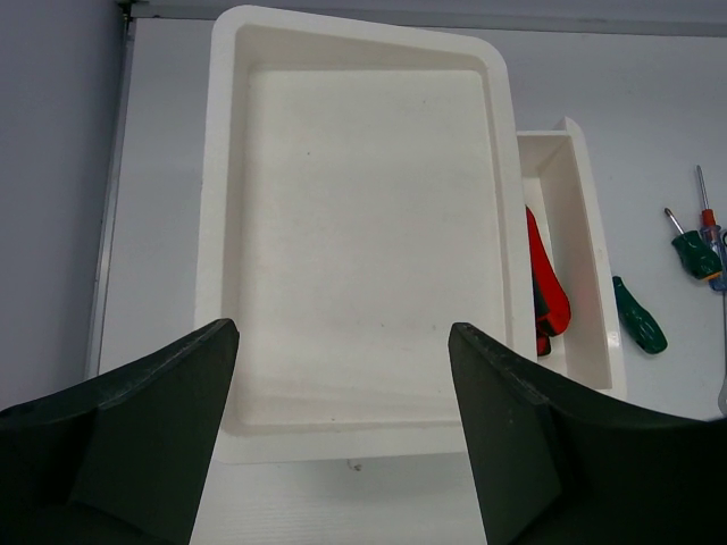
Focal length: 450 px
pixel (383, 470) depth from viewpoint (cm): 47.8
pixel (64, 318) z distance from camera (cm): 48.5
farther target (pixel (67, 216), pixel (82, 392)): pixel (67, 216)
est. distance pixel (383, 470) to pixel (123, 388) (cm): 43.9
